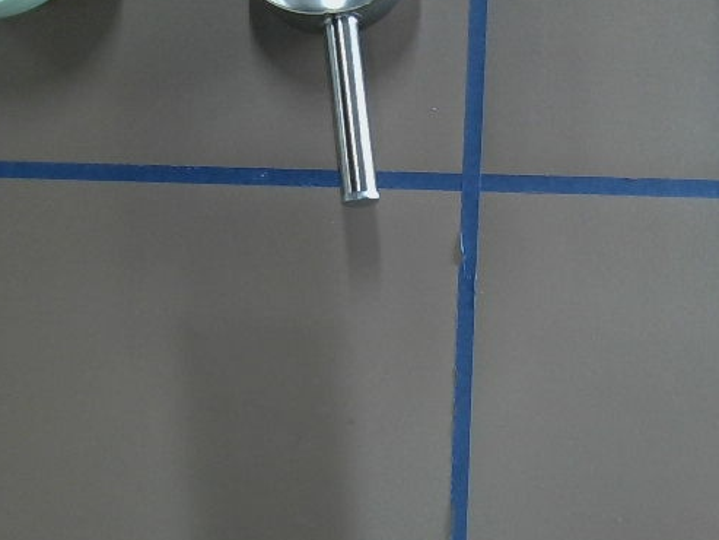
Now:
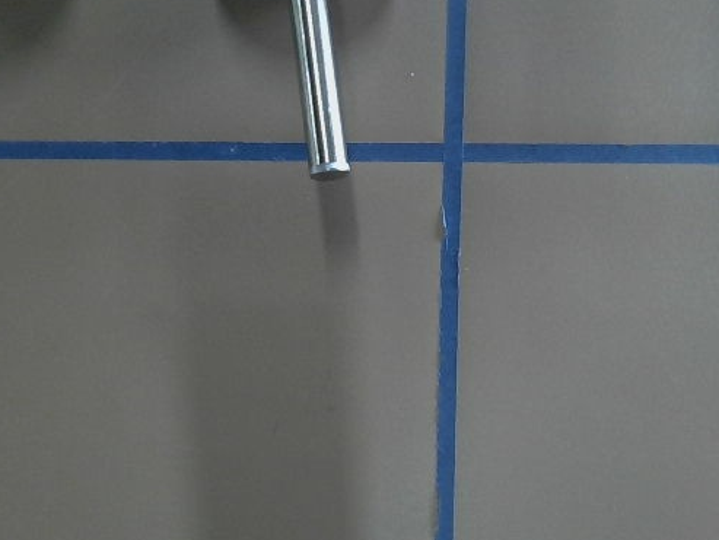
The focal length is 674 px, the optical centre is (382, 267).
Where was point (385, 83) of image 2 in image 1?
[409, 116]
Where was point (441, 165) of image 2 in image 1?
[459, 194]
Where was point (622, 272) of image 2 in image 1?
[627, 297]
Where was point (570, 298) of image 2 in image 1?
[580, 321]
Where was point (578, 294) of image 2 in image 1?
[586, 317]
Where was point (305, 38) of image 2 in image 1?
[339, 76]
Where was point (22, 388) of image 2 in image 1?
[54, 399]
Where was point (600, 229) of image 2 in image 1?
[607, 257]
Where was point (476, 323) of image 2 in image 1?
[490, 343]
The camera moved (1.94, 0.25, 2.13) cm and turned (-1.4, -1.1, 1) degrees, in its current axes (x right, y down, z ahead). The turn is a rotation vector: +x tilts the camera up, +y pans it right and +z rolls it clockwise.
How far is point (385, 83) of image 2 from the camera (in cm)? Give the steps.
Same point in image 1: (409, 116)
Lens distortion: small
With the camera's turn undone = (409, 116) rotated by (1.4, 1.1, -1) degrees = (419, 98)
Shift in x = 419 - 385 = 34 px
Pixels from centre = 419 - 382 = 37 px
Depth = (focal length * move right - pixels from centre * move ahead) / shift = (674 * 1.94 - 37 * 2.13) / 34 = (1307.56 - 78.81) / 34 = 1228.75 / 34 = 36.1 cm
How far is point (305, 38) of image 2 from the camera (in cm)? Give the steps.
Same point in image 1: (339, 76)
Lens distortion: small
With the camera's turn undone = (339, 76) rotated by (1.4, 1.1, -1) degrees = (348, 59)
Shift in x = 348 - 305 = 43 px
Pixels from centre = 348 - 382 = -34 px
Depth = (focal length * move right - pixels from centre * move ahead) / shift = (674 * 1.94 - (-34) * 2.13) / 43 = (1307.56 - (-72.42)) / 43 = 1379.98 / 43 = 32.1 cm
